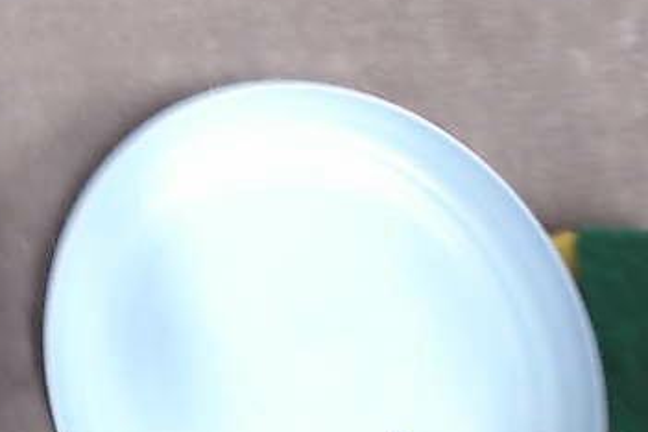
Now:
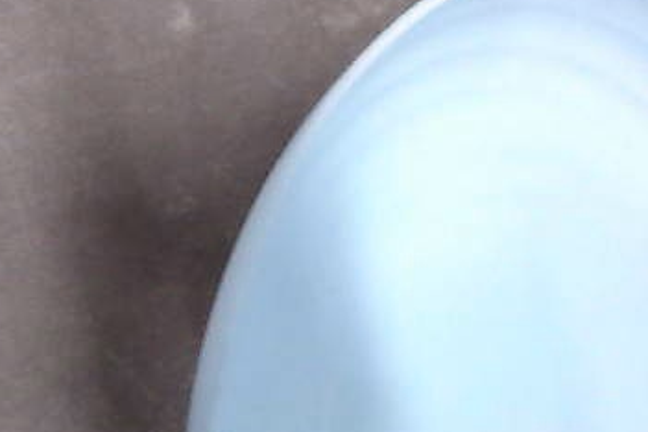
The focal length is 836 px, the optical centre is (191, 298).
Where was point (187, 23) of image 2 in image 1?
out of view
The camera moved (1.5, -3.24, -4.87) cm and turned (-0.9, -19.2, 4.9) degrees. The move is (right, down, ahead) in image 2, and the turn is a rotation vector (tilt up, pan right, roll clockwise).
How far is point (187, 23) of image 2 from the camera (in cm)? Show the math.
In image 1: out of view, so can't triangulate
Estimated depth ≈ 38.4 cm
